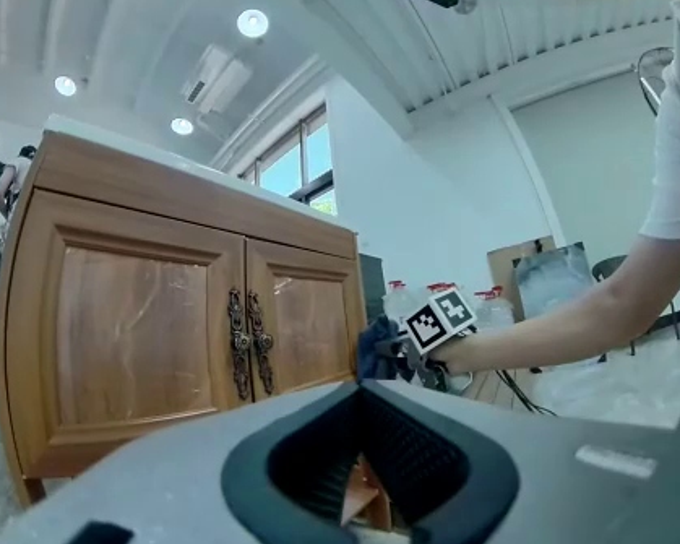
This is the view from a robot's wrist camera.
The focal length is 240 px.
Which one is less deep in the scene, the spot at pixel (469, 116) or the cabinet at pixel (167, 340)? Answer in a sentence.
Of the cabinet at pixel (167, 340) and the spot at pixel (469, 116), the one nearer the lens is the cabinet at pixel (167, 340).
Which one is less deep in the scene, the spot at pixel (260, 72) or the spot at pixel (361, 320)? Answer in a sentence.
Of the spot at pixel (361, 320) and the spot at pixel (260, 72), the one nearer the lens is the spot at pixel (361, 320).
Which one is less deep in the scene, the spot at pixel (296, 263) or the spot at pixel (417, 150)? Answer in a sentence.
Of the spot at pixel (417, 150) and the spot at pixel (296, 263), the one nearer the lens is the spot at pixel (296, 263).
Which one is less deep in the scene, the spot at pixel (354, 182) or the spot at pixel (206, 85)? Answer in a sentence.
Of the spot at pixel (206, 85) and the spot at pixel (354, 182), the one nearer the lens is the spot at pixel (354, 182).
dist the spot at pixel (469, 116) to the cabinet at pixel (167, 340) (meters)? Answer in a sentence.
The real-world distance between the spot at pixel (469, 116) and the cabinet at pixel (167, 340) is approximately 3.20 m.
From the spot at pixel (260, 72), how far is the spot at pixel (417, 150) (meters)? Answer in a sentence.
In the real scene, the spot at pixel (260, 72) and the spot at pixel (417, 150) are separated by 4.07 m, point to point.
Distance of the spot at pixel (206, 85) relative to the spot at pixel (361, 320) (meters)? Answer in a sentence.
The distance from the spot at pixel (361, 320) to the spot at pixel (206, 85) is 6.23 m.
